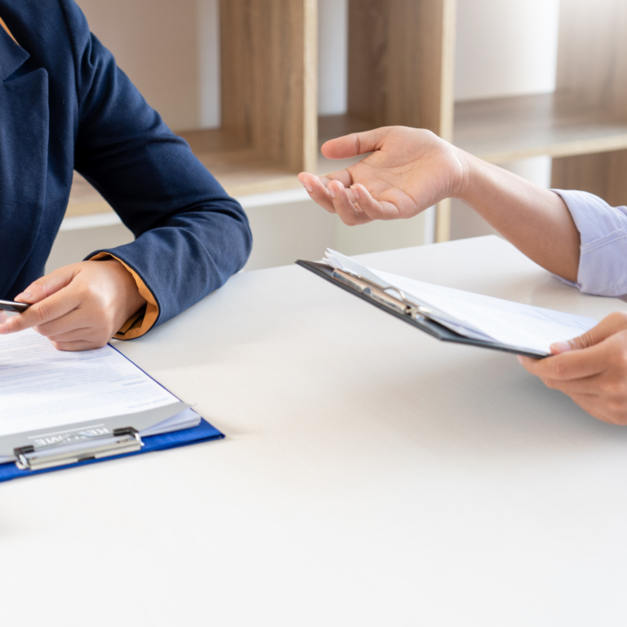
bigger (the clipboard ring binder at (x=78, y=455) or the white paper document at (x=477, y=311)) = the white paper document
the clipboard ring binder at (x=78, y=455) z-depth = 106.3cm
